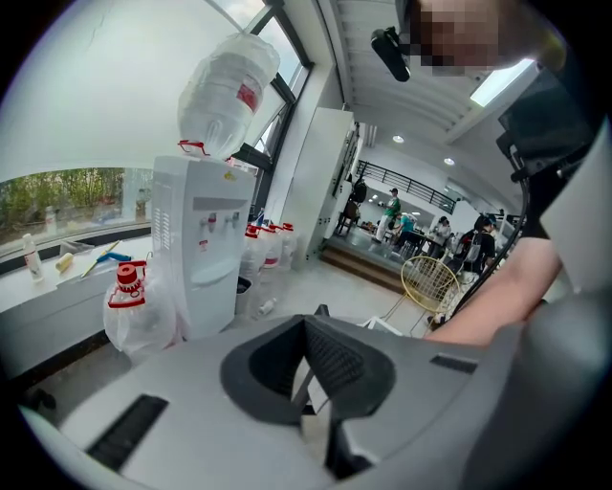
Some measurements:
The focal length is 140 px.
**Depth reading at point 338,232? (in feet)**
10.8 ft

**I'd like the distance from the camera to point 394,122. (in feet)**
6.0 ft

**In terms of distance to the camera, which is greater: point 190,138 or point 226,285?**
point 226,285

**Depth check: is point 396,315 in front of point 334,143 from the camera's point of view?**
no

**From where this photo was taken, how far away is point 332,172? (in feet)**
4.4 ft

